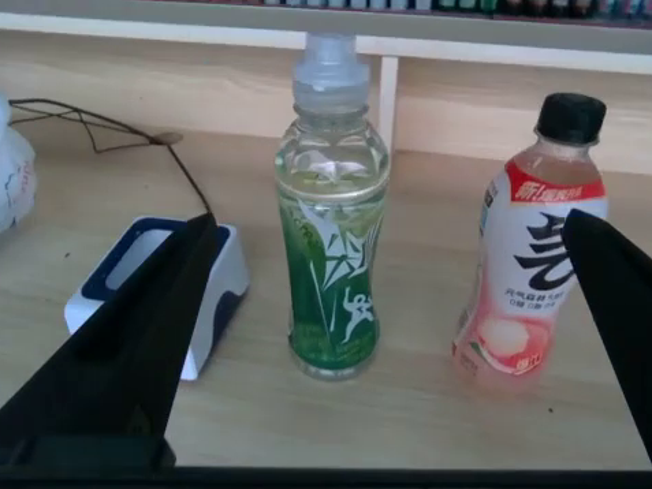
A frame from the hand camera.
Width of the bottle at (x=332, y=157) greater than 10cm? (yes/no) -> no
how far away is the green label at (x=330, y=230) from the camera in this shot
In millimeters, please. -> 253mm
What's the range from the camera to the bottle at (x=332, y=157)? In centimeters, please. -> 24cm
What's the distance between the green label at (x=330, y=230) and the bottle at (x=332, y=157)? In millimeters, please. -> 41mm
